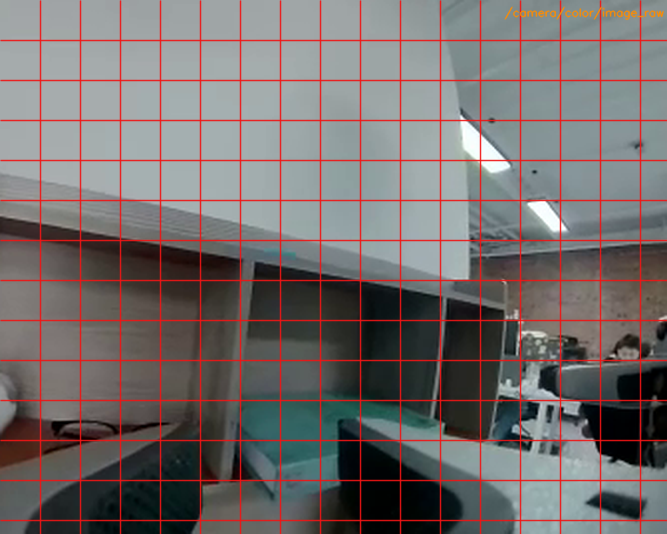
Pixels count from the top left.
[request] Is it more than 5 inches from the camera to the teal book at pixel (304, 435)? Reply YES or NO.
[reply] YES
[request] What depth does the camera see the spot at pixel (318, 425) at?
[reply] Around 12.3 inches.
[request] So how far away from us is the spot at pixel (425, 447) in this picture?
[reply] It's 2.8 inches away.
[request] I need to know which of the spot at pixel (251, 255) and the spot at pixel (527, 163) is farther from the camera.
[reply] The spot at pixel (527, 163) is the farther one.
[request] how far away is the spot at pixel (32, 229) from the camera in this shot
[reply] 6.7 inches.
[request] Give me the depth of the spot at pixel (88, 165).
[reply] The camera is 10.2 inches from the spot at pixel (88, 165).
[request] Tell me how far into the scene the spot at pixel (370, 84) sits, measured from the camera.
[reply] The depth is 22.8 inches.
